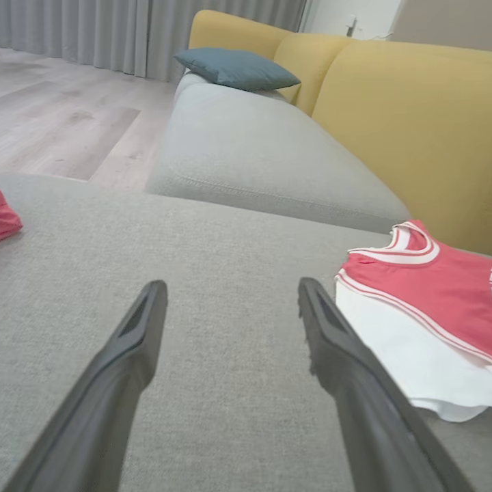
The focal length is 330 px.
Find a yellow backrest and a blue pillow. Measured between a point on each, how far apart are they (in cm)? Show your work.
Yellow backrest: pixel (419, 104), depth ~ 81.0 cm
Blue pillow: pixel (238, 69), depth ~ 151.4 cm
Offset in the image plane ~ 65.5 cm
Depth offset = 151.4 - 81.0 = 70.4 cm
Distance = sqrt(offset in the image plane**2 + depth offset**2) = sqrt(65.5**2 + 70.4**2) = 96.2 cm
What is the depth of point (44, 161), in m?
1.27
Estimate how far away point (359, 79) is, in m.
1.14
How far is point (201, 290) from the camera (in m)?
0.28
